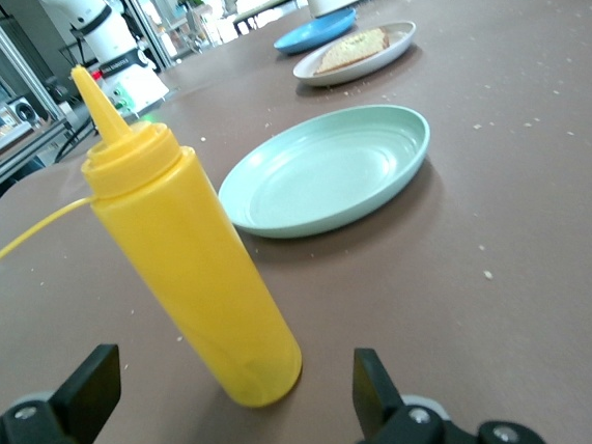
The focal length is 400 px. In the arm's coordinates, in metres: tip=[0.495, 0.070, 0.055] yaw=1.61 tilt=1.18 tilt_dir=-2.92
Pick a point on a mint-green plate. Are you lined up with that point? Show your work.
Mint-green plate: pixel (332, 172)
Where the gripper would land, going straight down: (296, 432)
Offset right in the image ≈ 0.057 m
Offset up in the image ≈ 0.234 m
Image right, in the arm's axes = (cos(yaw), sin(yaw)) = (cos(1.61), sin(1.61)) = (-0.039, 0.999)
Image up, in the arm's axes = (-sin(yaw), cos(yaw)) = (-0.999, -0.039)
Move = offset right × image right + offset up × image up = 0.057 × (-0.039, 0.999) + 0.234 × (-0.999, -0.039) = (-0.236, 0.048) m
Target = tip + move = (0.495, 0.070) + (-0.236, 0.048) = (0.259, 0.118) m
Distance to move = √((-0.236)² + 0.048²) = 0.241 m
Lined up (within 0.02 m)? 0.241 ≥ 0.02, so no
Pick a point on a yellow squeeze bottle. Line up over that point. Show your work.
Yellow squeeze bottle: pixel (197, 272)
Where the gripper would land, going straight down: (296, 432)
Offset right in the image ≈ -0.004 m
Offset up in the image ≈ 0.019 m
Image right, in the arm's axes = (cos(yaw), sin(yaw)) = (cos(1.61), sin(1.61)) = (-0.039, 0.999)
Image up, in the arm's axes = (-sin(yaw), cos(yaw)) = (-0.999, -0.039)
Move = offset right × image right + offset up × image up = -0.004 × (-0.039, 0.999) + 0.019 × (-0.999, -0.039) = (-0.019, -0.005) m
Target = tip + move = (0.495, 0.070) + (-0.019, -0.005) = (0.476, 0.065) m
Distance to move = √((-0.019)² + (-0.005)²) = 0.01965 m
Lined up before the move (within 0.02 m)? 0.01965 < 0.02, so yes
